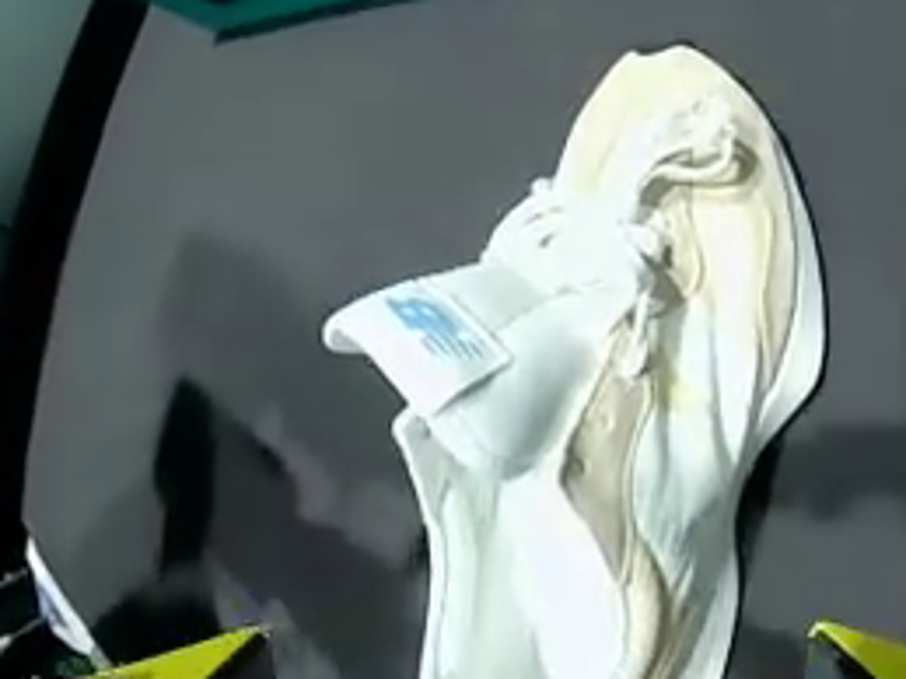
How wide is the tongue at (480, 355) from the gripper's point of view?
In reality, the tongue at (480, 355) is 5.5 centimetres wide.
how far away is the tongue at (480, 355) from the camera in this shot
The camera sees the tongue at (480, 355) at a depth of 18.9 centimetres.
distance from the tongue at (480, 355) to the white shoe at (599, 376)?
Straight-line distance, the tongue at (480, 355) to the white shoe at (599, 376): 4.1 centimetres.
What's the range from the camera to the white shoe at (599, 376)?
The camera sees the white shoe at (599, 376) at a depth of 21.4 centimetres.
